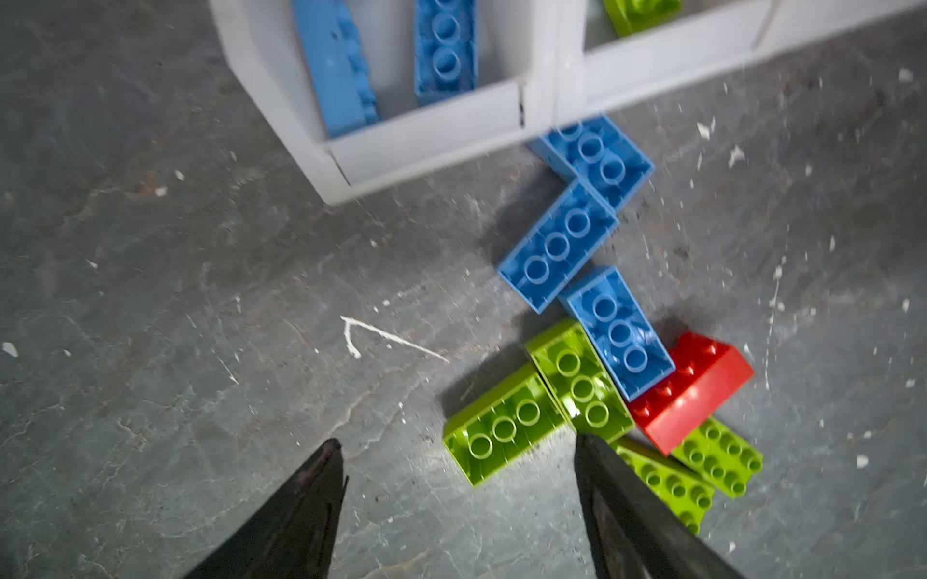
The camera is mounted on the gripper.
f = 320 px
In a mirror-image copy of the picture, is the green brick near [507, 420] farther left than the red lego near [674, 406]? No
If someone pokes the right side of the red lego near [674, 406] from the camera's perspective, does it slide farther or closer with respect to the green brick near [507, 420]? Closer
